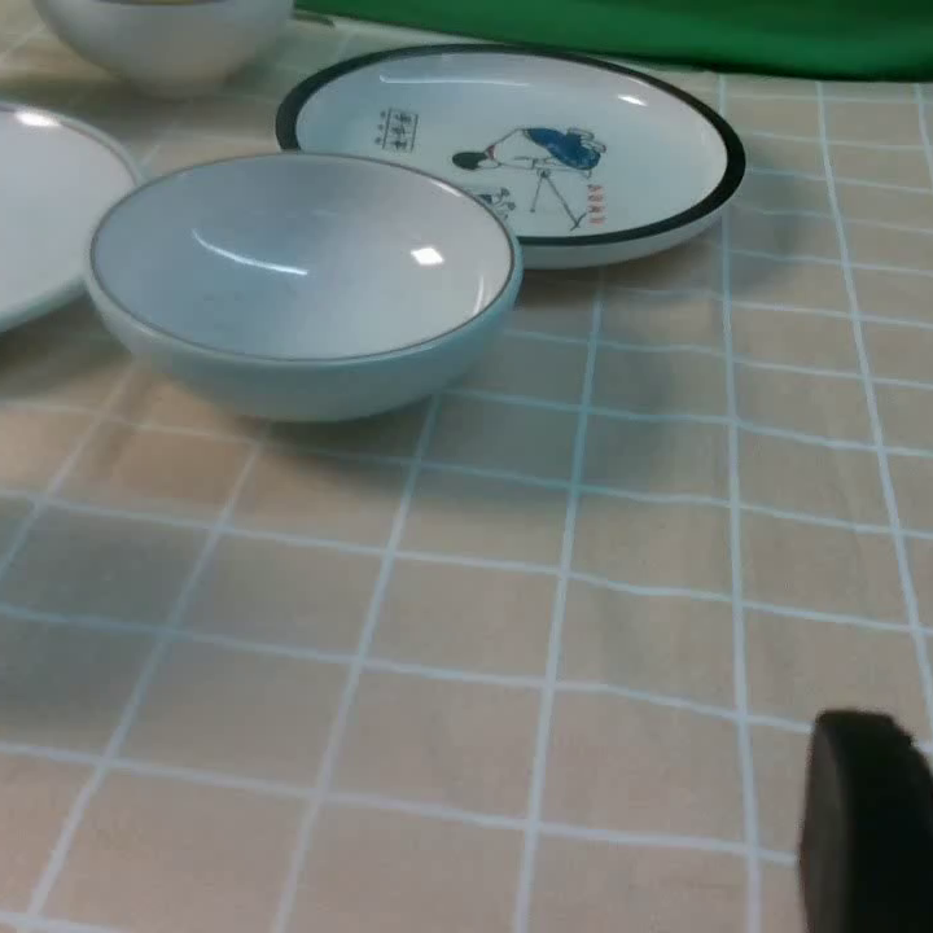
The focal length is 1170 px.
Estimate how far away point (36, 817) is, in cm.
25.2
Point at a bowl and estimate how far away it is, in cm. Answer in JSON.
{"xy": [303, 253], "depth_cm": 40.9}
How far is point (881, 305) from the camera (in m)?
0.45
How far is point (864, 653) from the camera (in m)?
0.31
